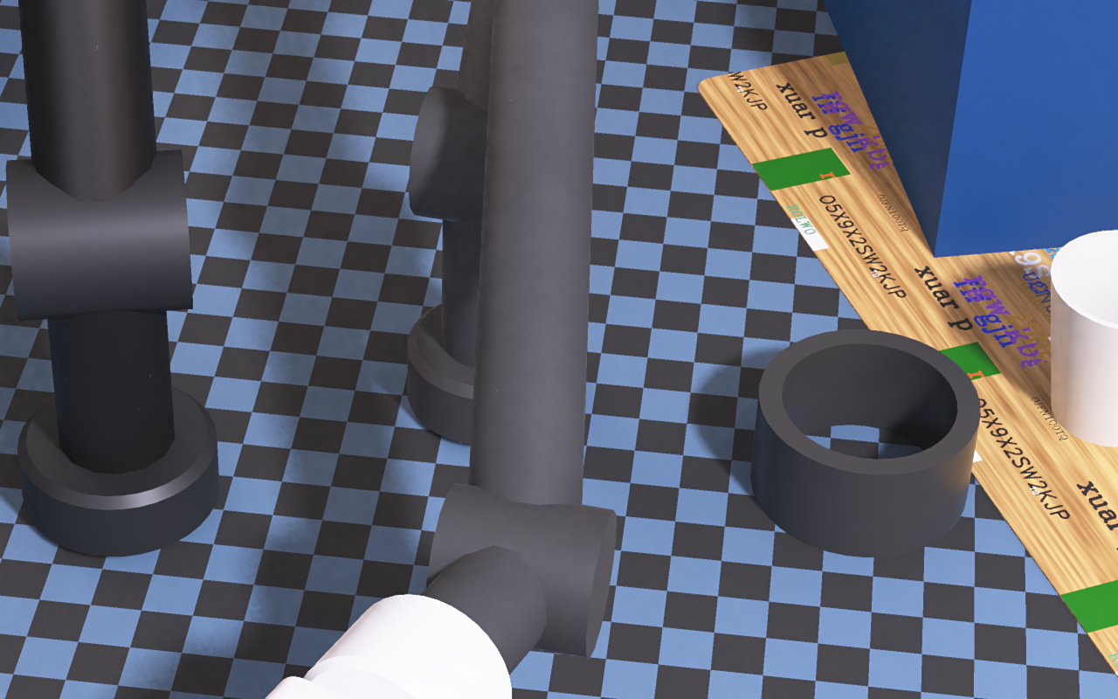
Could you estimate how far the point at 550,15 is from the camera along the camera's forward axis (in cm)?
119.1

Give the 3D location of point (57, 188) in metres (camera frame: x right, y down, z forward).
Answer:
(-0.197, -0.063, 1.160)

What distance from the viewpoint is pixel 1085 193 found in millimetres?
1417

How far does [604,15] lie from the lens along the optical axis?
1581mm

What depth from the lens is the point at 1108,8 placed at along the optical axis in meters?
1.348

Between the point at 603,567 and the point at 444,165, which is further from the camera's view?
the point at 444,165

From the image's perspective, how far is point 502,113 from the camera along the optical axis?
1178 millimetres

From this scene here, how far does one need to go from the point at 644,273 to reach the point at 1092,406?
229mm

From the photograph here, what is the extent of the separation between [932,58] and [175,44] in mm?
406

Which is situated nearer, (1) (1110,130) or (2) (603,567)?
(2) (603,567)

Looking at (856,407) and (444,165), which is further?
(856,407)

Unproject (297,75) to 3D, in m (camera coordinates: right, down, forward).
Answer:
(-0.136, -0.142, 1.528)

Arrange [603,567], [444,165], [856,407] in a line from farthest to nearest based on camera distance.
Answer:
1. [856,407]
2. [444,165]
3. [603,567]

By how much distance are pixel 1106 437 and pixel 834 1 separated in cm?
35.1

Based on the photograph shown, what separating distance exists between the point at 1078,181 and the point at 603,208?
0.230 meters

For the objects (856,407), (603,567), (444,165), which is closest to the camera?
(603,567)

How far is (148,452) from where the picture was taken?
4.067 feet

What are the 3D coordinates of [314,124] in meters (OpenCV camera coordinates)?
(-0.124, -0.114, 1.495)

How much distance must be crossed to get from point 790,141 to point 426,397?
0.950 feet

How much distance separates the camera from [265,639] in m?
1.217

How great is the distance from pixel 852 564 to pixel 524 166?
239 mm

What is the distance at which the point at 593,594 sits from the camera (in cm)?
108.0

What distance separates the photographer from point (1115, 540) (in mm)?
1279
